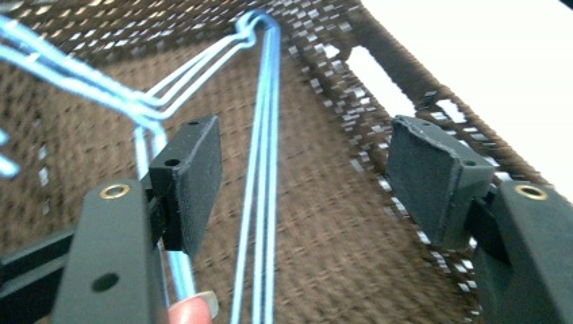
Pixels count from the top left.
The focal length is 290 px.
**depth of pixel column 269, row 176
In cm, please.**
25.6

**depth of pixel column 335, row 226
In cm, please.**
24.3

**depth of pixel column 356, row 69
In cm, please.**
25.8

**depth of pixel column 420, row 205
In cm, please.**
9.5

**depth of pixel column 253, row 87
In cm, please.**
30.4

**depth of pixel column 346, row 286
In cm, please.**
22.0

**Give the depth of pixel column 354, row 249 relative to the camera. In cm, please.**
23.6

